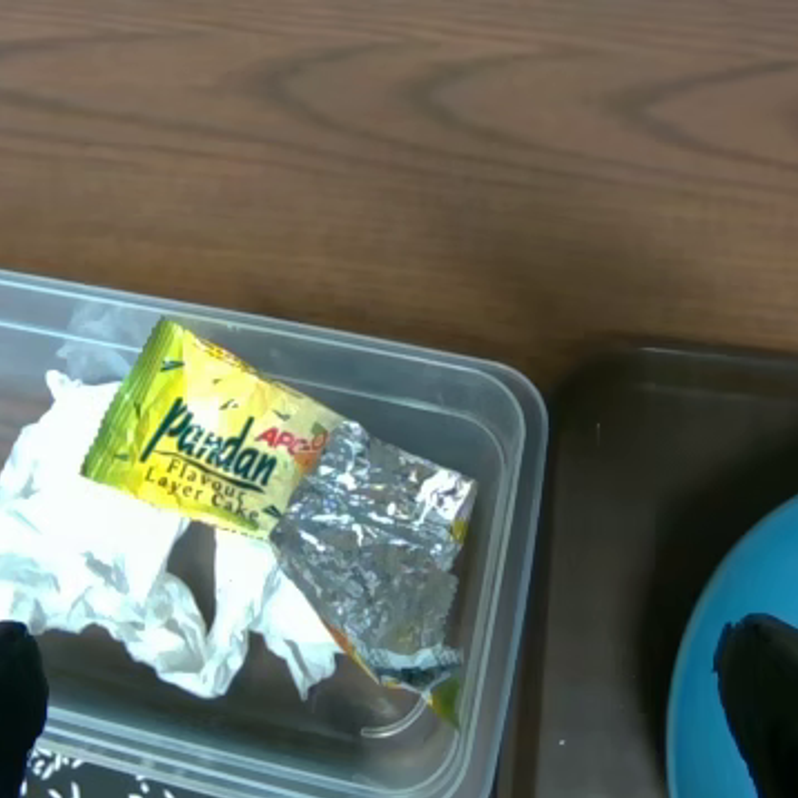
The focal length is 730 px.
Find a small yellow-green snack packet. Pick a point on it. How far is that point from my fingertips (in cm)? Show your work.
Where the fingertips would meet: at (368, 658), depth ≈ 9.5 cm
Small yellow-green snack packet: at (208, 444), depth ≈ 24.1 cm
Ahead = object depth - fingertip depth = 24.1 - 9.5 = 14.6 cm
Right of the fingertips ≈ -5.5 cm
Down from the fingertips ≈ -2.0 cm
Straight-line distance = sqrt(ahead^2 + right^2 + down^2) = sqrt(14.6^2 + (-5.5)^2 + (-2.0)^2) = 15.7 cm
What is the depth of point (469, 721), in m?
0.212
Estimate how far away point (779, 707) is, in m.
0.084
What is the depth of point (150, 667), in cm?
28.9
